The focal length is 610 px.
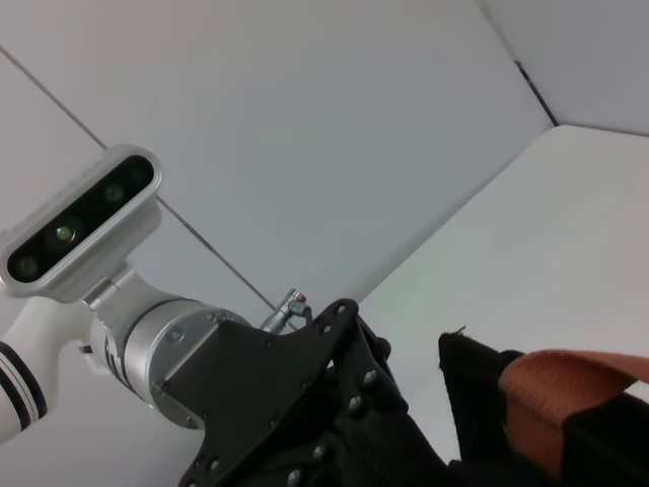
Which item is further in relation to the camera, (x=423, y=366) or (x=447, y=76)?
(x=447, y=76)

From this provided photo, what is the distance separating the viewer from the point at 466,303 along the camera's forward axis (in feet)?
2.139

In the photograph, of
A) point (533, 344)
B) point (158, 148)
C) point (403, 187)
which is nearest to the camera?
point (533, 344)

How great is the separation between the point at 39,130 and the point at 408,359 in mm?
438

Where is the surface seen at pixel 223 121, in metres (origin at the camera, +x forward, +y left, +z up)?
(0.663, 0.116, 0.134)

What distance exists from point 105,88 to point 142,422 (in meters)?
0.392

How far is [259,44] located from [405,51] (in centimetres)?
16.8

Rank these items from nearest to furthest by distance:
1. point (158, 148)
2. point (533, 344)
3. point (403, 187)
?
1. point (533, 344)
2. point (158, 148)
3. point (403, 187)

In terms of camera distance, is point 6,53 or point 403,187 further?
point 403,187

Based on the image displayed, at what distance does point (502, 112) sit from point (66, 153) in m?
0.510

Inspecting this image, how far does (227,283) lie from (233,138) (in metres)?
0.171

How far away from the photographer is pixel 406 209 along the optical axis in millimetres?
774

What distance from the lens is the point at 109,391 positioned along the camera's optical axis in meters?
0.721

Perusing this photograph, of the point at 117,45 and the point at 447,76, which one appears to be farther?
the point at 447,76

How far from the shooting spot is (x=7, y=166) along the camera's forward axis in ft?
2.023

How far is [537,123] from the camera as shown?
799 mm

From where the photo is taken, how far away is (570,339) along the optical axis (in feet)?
1.729

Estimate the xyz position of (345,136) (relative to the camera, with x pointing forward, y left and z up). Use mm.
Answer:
(712, -16, 126)

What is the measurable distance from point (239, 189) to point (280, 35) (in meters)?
0.171

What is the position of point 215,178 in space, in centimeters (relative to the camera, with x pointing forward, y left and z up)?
(68.1, 12.8, 7.4)

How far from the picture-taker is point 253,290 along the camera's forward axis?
73.8cm

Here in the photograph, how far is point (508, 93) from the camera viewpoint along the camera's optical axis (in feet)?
2.526

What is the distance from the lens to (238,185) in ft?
2.269
